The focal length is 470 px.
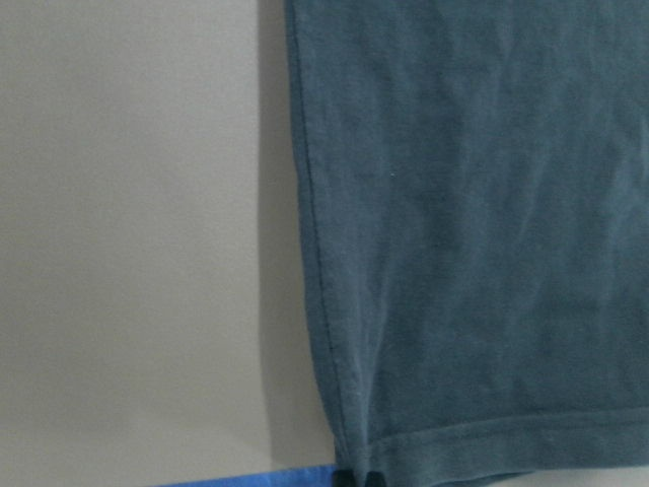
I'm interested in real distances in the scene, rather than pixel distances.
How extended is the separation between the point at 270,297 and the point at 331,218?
0.115ft

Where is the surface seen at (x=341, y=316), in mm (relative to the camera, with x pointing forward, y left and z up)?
(161, -6, -24)

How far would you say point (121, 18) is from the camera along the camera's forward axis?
5.90 inches

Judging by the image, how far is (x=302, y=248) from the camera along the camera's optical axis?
0.164 m

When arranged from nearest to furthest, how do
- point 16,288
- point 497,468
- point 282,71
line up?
1. point 16,288
2. point 282,71
3. point 497,468

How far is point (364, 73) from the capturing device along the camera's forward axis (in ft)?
0.582

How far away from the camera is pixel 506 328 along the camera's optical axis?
194 mm

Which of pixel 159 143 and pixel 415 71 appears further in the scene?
pixel 415 71

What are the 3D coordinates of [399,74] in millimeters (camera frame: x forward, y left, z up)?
(181, -28, 66)

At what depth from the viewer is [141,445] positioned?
6.05 inches

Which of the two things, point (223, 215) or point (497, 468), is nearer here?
point (223, 215)

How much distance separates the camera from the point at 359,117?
0.177 metres

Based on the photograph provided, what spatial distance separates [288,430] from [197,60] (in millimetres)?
132

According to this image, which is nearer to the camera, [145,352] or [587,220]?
[145,352]

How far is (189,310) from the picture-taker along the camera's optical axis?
0.158 metres

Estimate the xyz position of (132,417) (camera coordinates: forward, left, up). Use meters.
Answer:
(0.153, 0.062, -0.055)

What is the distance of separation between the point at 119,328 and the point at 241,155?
0.069 m

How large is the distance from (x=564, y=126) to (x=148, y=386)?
19.4 cm

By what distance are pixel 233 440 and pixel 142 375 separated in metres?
0.038

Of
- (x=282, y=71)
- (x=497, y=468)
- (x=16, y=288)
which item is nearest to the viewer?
(x=16, y=288)

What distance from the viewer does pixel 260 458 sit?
0.165m

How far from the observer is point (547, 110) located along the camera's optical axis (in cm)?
20.1

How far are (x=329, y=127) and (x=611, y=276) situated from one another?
144mm
